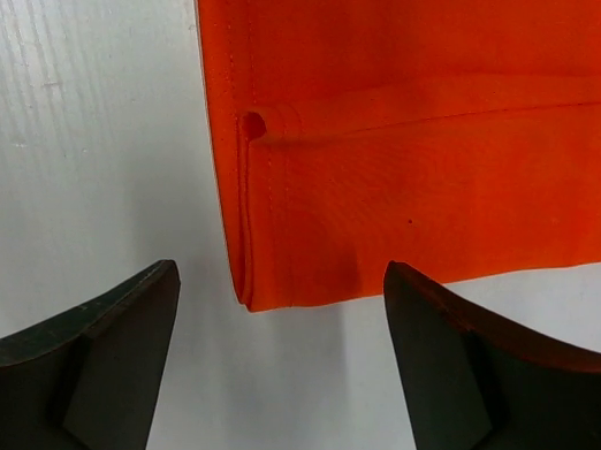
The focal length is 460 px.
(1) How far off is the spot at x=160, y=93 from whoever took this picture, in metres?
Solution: about 0.150 metres
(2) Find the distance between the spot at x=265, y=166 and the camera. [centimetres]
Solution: about 16.5 centimetres
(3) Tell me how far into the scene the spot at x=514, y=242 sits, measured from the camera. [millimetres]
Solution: about 203 millimetres
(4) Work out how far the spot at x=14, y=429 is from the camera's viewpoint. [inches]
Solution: about 2.4 inches
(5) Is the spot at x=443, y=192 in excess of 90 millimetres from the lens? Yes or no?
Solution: yes
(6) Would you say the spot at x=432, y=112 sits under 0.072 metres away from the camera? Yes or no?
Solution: no
